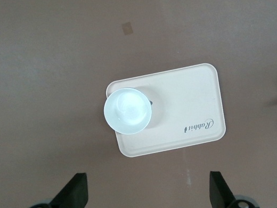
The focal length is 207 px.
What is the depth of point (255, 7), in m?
0.541
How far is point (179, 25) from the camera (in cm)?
54.4
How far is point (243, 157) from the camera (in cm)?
60.2
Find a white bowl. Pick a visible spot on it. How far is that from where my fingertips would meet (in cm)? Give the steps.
Where the fingertips would meet: pixel (149, 175), depth ≈ 16.4 cm
White bowl: pixel (128, 110), depth ≈ 55.8 cm
Forward = object depth − fingertip depth = 55.8 − 16.4 = 39.4 cm
Right of the fingertips ≈ -8.2 cm
Down from the fingertips ≈ -2.8 cm
Distance = √(forward² + right² + down²) = √(39.4² + (-8.2)² + (-2.8)²) = 40.3 cm
